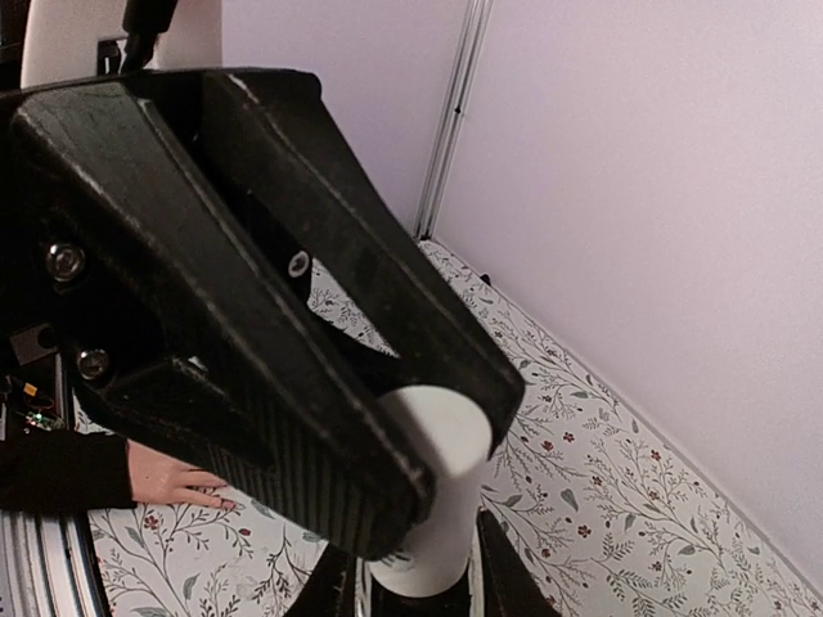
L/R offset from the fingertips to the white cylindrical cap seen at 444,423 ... Right by 0.2 cm
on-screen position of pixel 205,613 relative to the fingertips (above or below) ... Below
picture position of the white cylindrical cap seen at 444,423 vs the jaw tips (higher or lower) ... Higher
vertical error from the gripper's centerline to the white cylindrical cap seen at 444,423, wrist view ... Up by 5.6 cm
